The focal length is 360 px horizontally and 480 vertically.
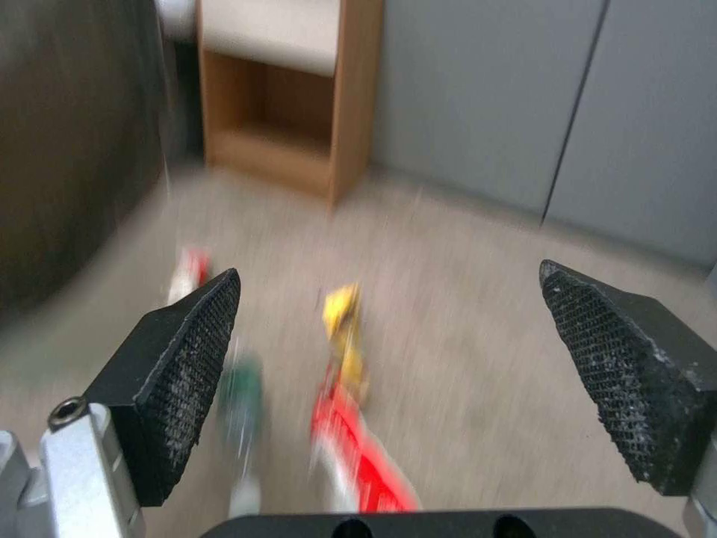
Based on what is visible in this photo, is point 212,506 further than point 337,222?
No

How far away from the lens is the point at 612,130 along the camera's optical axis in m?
0.924

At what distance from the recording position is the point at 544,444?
1.583 feet

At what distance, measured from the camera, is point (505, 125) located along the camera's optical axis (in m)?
1.031

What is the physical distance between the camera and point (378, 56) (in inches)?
41.93

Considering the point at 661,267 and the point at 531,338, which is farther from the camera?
the point at 661,267

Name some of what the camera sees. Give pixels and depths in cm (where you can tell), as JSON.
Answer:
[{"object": "green-labelled bottle", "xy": [243, 403], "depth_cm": 43.0}, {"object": "blurred red wrapper", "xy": [358, 448]}]

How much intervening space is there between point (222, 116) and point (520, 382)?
2.964 ft

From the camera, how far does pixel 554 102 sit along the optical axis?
955 millimetres

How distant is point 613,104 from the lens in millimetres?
902

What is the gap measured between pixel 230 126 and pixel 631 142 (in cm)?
107.6

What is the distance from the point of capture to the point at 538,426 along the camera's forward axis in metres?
0.503

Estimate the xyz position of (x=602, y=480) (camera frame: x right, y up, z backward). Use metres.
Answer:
(0.306, -0.204, -0.459)

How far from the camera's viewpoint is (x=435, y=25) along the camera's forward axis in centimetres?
100.3

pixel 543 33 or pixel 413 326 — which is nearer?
pixel 413 326

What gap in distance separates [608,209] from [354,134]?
0.718 metres

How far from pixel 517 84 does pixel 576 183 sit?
10.47 inches

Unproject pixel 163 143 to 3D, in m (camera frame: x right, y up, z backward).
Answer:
(-0.500, 0.233, -0.913)
